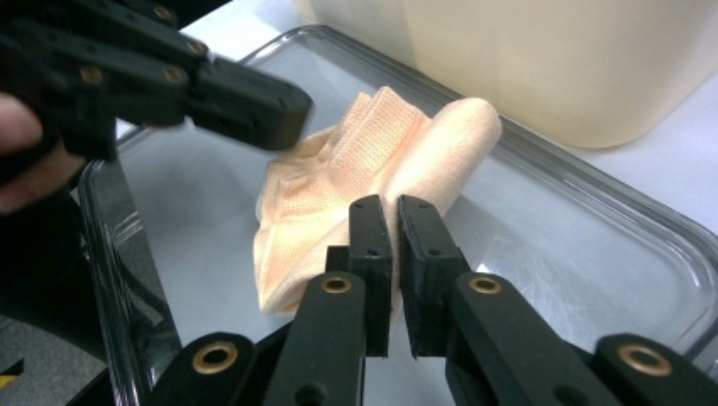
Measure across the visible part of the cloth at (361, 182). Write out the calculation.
Real span ≈ 8.3 cm
Opposite edges: (274, 311), (413, 107)
Span in the image = √((413 − 274)² + (311 − 107)²) = 247 px
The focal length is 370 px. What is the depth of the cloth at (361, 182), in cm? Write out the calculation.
Depth = focal length × real span / span in the image = 370 × 8.3 / 247 = 12.4 cm
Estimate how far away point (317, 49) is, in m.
0.27
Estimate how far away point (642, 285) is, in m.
0.12
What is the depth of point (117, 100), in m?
0.11
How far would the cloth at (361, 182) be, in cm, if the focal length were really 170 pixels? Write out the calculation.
Depth = focal length × real span / span in the image = 170 × 8.3 / 247 = 5.7 cm
